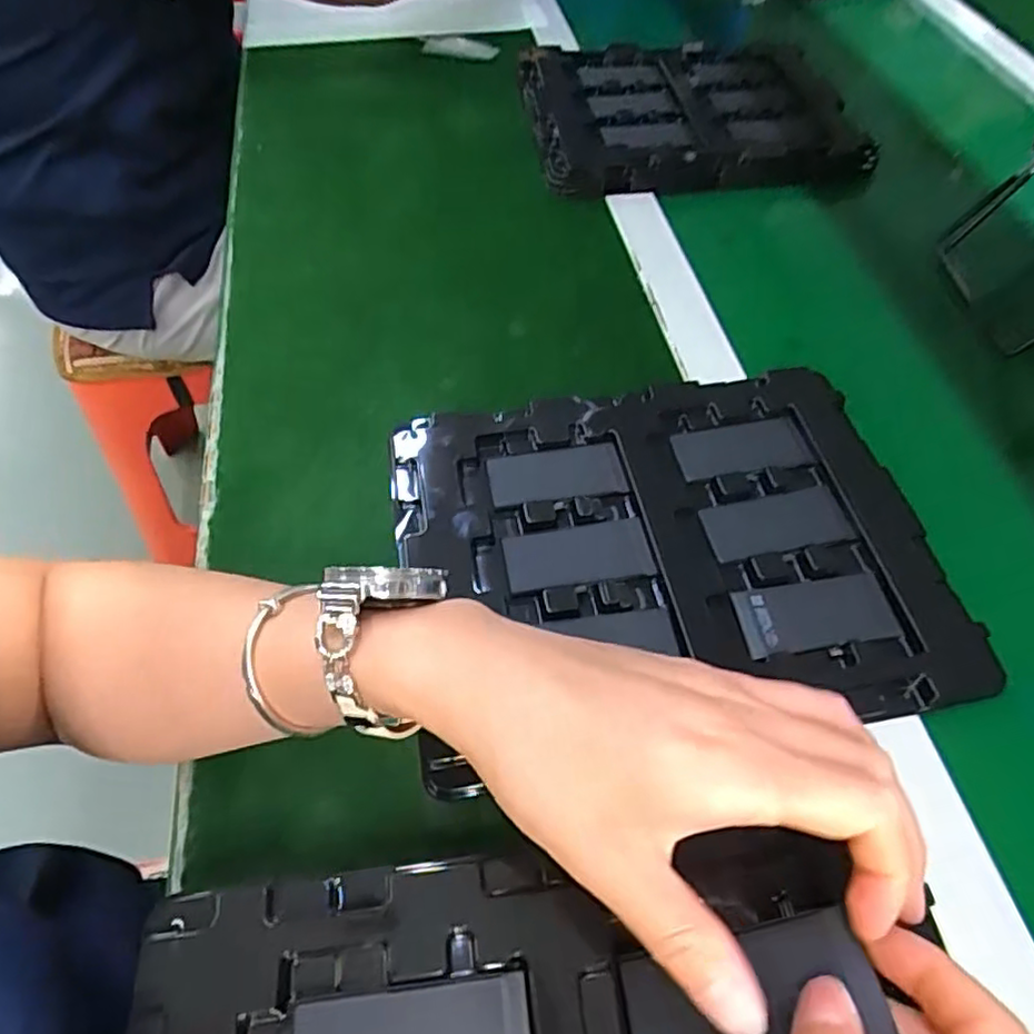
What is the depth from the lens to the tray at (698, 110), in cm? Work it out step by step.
Edges: (537, 147), (875, 142)
True span across the line of sight ≈ 30.2 cm
Apparent span = √((875 - 537)² + (147 - 142)²) = 338 px
Focal length ≈ 720 px
Distance from the camera = focal length · true span / apparent span = 720 · 30.2 / 338 = 64.3 cm
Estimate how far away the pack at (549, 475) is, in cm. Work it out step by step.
Edges: (489, 486), (622, 467)
True span across the line of sight ≈ 7.7 cm
Apparent span = √((622 - 489)² + (486 - 467)²) = 134 px
Distance from the camera = focal length · true span / apparent span = 720 · 7.7 / 134 = 41.4 cm
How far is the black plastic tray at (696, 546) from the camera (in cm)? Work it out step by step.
Edges: (391, 496), (1005, 673)
True span across the line of sight ≈ 34.0 cm
Apparent span = √((1005 - 391)² + (673 - 496)²) = 639 px
Distance from the camera = focal length · true span / apparent span = 720 · 34.0 / 639 = 38.3 cm
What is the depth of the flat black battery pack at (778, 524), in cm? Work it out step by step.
Edges: (706, 537), (842, 511)
True span across the line of sight ≈ 7.6 cm
Apparent span = √((842 - 706)² + (537 - 511)²) = 138 px
Distance from the camera = focal length · true span / apparent span = 720 · 7.6 / 138 = 39.7 cm
